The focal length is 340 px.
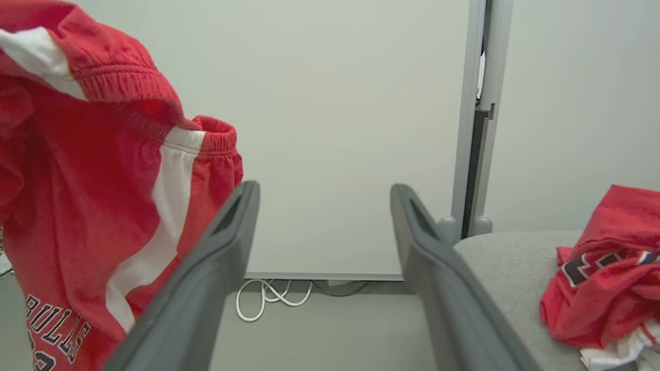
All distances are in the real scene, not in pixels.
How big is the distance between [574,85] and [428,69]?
0.297m

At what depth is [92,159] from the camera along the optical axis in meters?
0.187

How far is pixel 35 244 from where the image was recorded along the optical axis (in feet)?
0.639

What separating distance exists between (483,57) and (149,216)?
0.685 meters

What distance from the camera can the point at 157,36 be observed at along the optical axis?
676mm

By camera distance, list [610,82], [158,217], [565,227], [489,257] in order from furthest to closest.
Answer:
[565,227] → [610,82] → [489,257] → [158,217]

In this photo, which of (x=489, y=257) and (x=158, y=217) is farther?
(x=489, y=257)

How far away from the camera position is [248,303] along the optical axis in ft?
2.909

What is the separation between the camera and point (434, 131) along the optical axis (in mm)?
713

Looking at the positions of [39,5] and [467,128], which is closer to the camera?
[39,5]

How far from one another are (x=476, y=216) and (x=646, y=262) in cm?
55.2

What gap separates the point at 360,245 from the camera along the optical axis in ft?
2.731

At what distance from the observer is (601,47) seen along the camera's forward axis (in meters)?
0.620

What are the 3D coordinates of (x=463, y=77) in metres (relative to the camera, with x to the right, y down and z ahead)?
(0.271, -0.219, 0.667)

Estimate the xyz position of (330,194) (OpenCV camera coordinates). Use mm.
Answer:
(0, 22, 785)

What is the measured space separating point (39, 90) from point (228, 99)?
57.1 centimetres

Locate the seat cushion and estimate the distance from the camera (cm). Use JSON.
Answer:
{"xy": [507, 272], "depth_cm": 41.2}

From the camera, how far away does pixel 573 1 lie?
1.949ft
